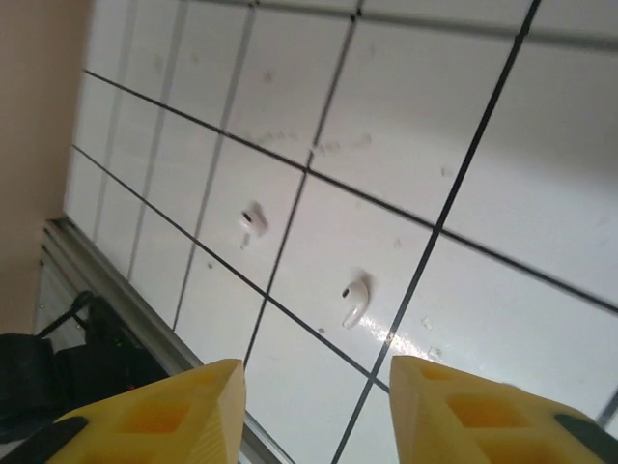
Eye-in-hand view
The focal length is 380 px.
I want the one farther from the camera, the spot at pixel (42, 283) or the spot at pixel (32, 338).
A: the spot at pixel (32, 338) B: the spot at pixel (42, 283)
B: the spot at pixel (42, 283)
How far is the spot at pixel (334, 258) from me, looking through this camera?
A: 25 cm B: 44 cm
A: 25 cm
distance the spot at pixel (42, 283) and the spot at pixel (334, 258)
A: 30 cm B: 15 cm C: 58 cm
C: 58 cm
